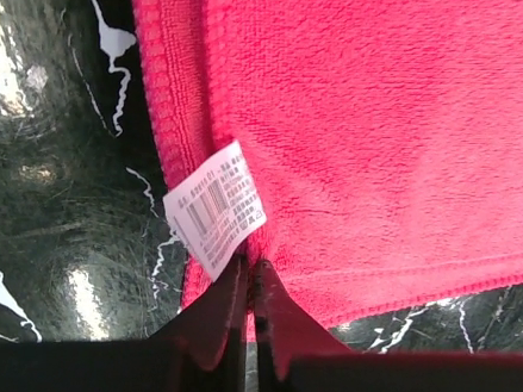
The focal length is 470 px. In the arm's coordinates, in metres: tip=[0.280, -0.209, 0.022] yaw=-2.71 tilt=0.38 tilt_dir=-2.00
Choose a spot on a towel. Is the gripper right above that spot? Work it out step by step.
Towel: pixel (421, 84)
Going straight down, the gripper lands at: (243, 250)
Offset right in the image ≈ 0.051 m
Offset up in the image ≈ 0.054 m
Image right, in the arm's axes = (cos(yaw), sin(yaw)) = (cos(-2.71), sin(-2.71)) = (-0.908, -0.418)
Image up, in the arm's axes = (-sin(yaw), cos(yaw)) = (0.418, -0.908)
Move = offset right * image right + offset up * image up = 0.051 * (-0.908, -0.418) + 0.054 * (0.418, -0.908) = (-0.024, -0.070) m
New position = tip + move = (0.280, -0.209) + (-0.024, -0.070) = (0.256, -0.279) m
Length of the move = sqrt((-0.024)^2 + (-0.070)^2) = 0.074 m
Lined up (within 0.02 m)? 0.074 >= 0.02, so no
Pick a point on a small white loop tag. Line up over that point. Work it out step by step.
Small white loop tag: pixel (215, 209)
Going straight down, the gripper lands at: (243, 250)
Offset right in the image ≈ -0.013 m
Offset up in the image ≈ 0.031 m
Image right, in the arm's axes = (cos(yaw), sin(yaw)) = (cos(-2.71), sin(-2.71)) = (-0.908, -0.418)
Image up, in the arm's axes = (-sin(yaw), cos(yaw)) = (0.418, -0.908)
Move = offset right * image right + offset up * image up = -0.013 * (-0.908, -0.418) + 0.031 * (0.418, -0.908) = (0.025, -0.023) m
New position = tip + move = (0.280, -0.209) + (0.025, -0.023) = (0.305, -0.232) m
Length of the move = sqrt(0.025^2 + (-0.023)^2) = 0.034 m
Already lined up (within 0.02 m)? 0.034 >= 0.02, so no
